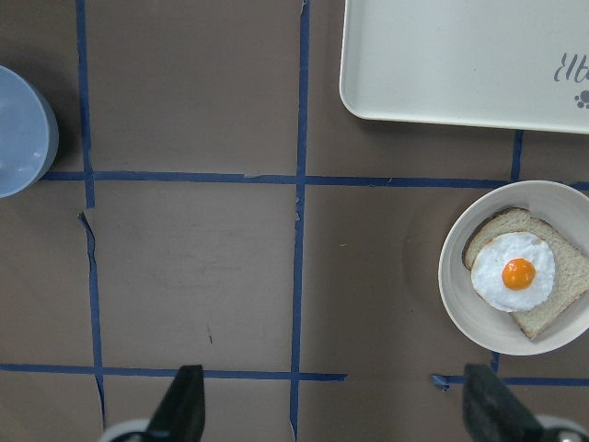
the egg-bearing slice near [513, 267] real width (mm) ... 90
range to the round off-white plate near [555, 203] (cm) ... 47.1
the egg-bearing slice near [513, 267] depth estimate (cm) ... 46.4
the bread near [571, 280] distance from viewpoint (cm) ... 47.6
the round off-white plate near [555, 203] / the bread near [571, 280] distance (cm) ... 8.9
